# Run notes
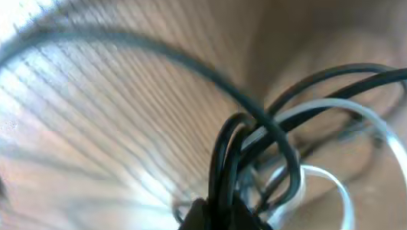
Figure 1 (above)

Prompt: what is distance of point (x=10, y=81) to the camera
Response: 4.2 inches

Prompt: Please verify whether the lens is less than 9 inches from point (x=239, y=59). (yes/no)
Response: Yes

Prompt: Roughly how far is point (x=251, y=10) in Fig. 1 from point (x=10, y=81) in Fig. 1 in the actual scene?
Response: 4.1 inches

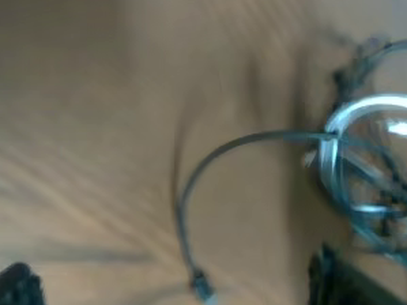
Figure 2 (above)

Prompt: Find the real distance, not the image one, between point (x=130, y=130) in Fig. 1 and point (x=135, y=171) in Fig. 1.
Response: 1.6 inches

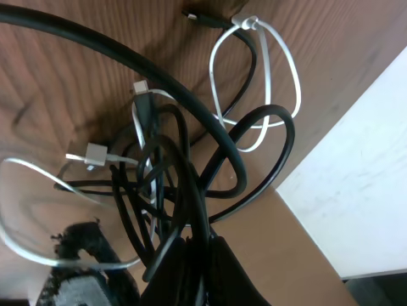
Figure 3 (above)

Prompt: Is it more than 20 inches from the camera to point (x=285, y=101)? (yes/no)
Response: No

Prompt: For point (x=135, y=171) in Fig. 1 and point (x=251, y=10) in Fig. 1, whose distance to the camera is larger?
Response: Point (x=135, y=171) in Fig. 1

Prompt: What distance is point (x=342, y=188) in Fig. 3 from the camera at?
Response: 29.3 inches

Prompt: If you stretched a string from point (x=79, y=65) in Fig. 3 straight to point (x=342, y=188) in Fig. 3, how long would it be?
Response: 29.6 inches

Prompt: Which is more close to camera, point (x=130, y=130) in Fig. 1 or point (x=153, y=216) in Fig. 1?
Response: Point (x=130, y=130) in Fig. 1

